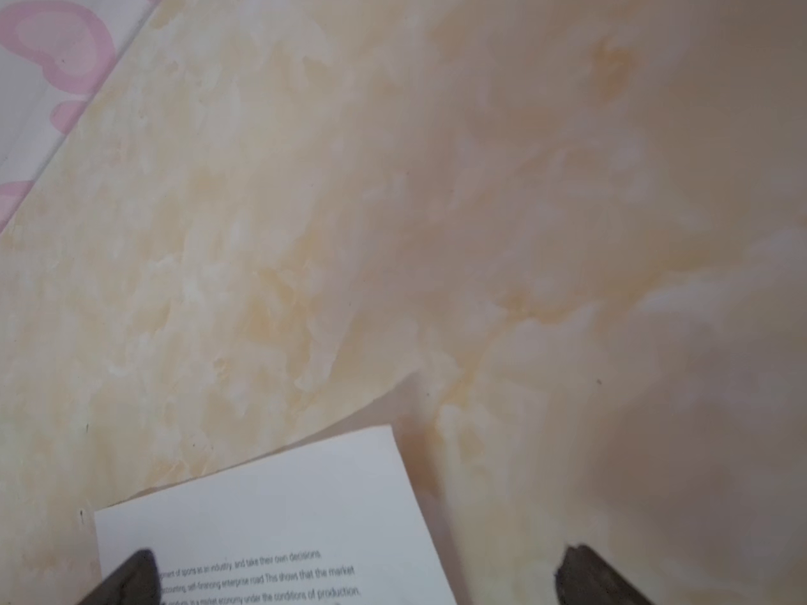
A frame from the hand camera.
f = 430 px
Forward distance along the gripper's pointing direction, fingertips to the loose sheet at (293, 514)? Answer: 5.4 cm
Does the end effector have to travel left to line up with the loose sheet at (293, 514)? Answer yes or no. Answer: Yes
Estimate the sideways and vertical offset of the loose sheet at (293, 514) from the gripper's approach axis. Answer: 2.3 cm left, then 4.5 cm down
